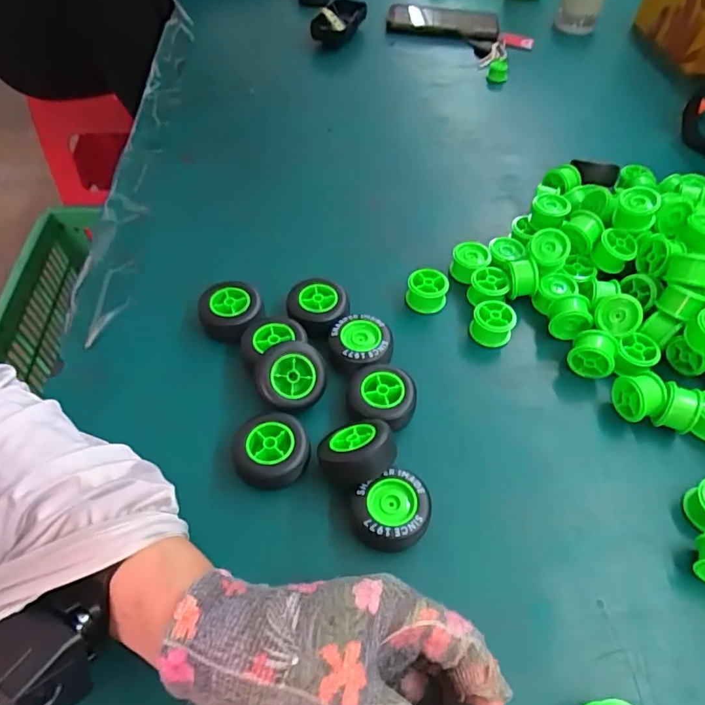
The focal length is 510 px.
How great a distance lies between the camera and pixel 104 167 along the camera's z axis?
1.66m

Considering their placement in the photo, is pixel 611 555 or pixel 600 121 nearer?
pixel 611 555

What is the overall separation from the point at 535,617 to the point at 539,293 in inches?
10.24

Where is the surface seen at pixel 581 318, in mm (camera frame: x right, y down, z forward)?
(184, -25, 400)

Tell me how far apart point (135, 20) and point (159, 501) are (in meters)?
0.89

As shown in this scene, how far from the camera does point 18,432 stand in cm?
28.3

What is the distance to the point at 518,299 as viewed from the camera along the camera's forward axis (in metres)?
0.44

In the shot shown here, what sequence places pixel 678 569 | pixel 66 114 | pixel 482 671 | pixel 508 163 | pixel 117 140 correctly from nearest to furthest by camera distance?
pixel 482 671, pixel 678 569, pixel 508 163, pixel 66 114, pixel 117 140

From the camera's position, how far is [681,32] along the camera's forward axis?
738 mm

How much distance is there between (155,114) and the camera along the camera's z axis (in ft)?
2.16

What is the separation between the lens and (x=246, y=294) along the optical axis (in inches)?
16.50

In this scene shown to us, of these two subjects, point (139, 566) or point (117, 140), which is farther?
point (117, 140)

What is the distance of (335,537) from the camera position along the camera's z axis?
31.5cm

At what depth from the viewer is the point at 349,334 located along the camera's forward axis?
15.54 inches

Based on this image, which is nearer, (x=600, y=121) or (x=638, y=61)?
(x=600, y=121)

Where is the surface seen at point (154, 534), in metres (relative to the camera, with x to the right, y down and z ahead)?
(-0.094, 0.088, 0.241)

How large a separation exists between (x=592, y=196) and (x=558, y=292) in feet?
0.37

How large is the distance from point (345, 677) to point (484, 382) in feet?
0.85

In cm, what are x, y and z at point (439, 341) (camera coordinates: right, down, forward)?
(7.6, -0.7, 43.7)

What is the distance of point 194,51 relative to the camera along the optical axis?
32.30 inches

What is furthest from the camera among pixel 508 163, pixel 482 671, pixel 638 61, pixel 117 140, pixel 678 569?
pixel 117 140

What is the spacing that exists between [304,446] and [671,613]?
24.9 cm

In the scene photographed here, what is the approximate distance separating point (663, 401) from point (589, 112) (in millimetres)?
541
